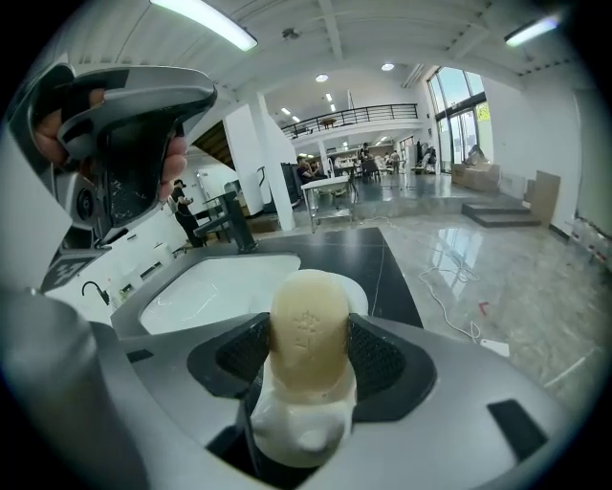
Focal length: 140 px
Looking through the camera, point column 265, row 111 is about 196.3 cm away.
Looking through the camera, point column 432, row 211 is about 199.9 cm away.
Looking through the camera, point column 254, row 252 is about 40.0 cm away.
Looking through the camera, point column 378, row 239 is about 32.2 cm away.
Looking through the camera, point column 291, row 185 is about 306.5 cm away.
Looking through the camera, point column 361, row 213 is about 236.1 cm away.
